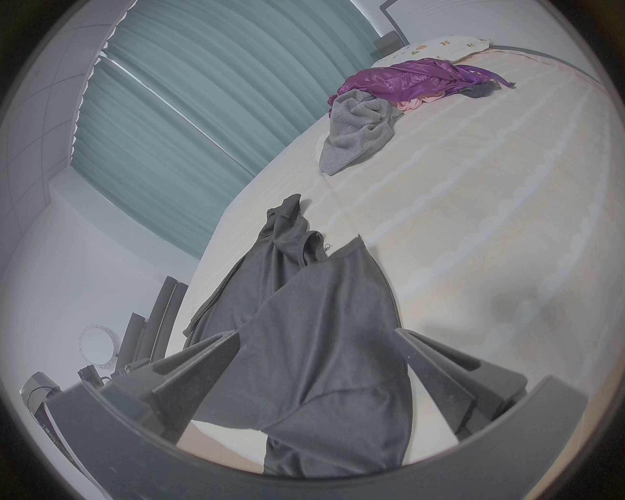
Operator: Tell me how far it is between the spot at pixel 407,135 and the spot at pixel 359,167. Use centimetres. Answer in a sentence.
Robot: The direct distance between the spot at pixel 407,135 and the spot at pixel 359,167 works out to 11.5 centimetres.
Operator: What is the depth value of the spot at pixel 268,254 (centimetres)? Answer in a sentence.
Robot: From where the picture was taken, the spot at pixel 268,254 is about 33.4 centimetres away.
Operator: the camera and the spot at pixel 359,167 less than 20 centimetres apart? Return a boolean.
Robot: False
